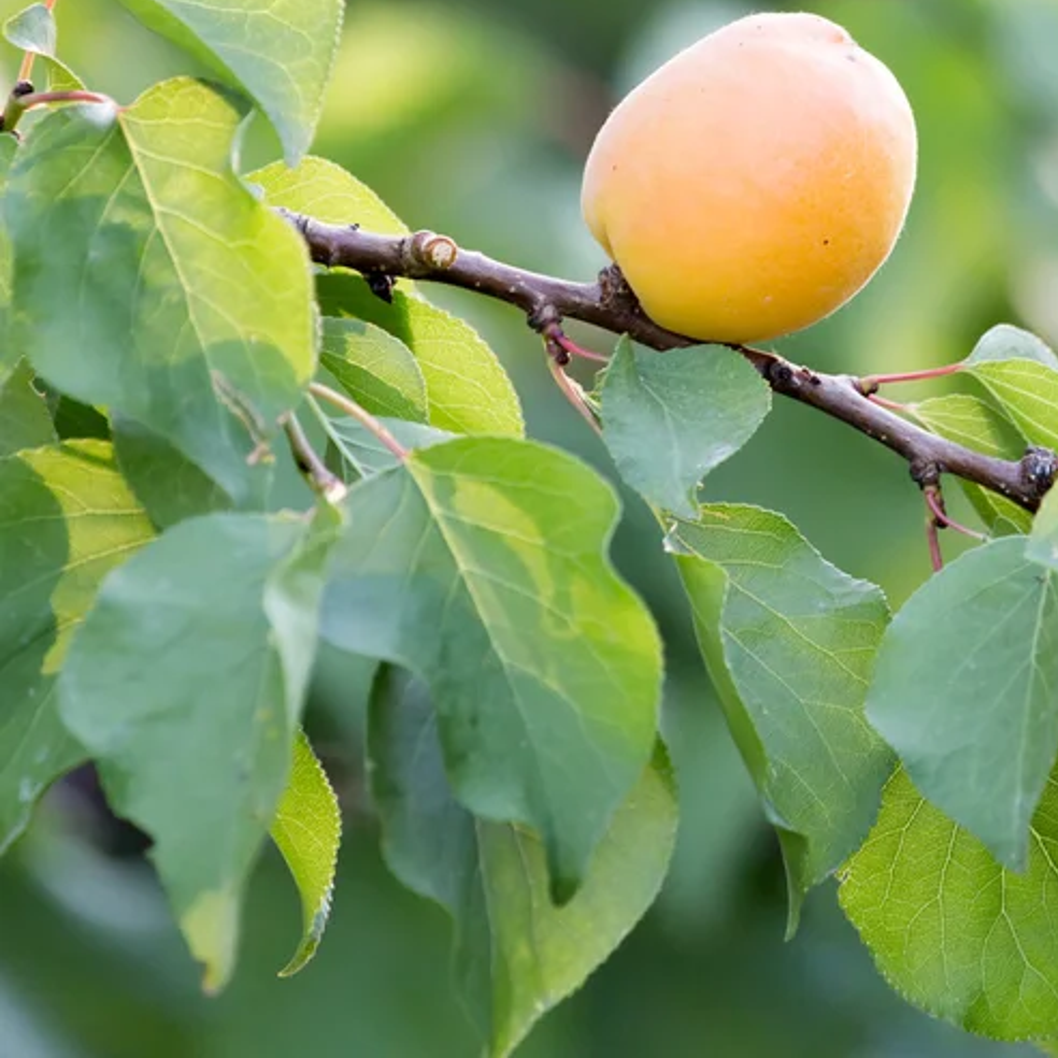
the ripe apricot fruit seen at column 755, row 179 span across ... 4.3 centimetres
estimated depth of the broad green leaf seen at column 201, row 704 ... 37.8 centimetres
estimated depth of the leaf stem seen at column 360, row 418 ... 41.8 centimetres
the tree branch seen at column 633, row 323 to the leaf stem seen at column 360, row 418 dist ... 6.3 centimetres
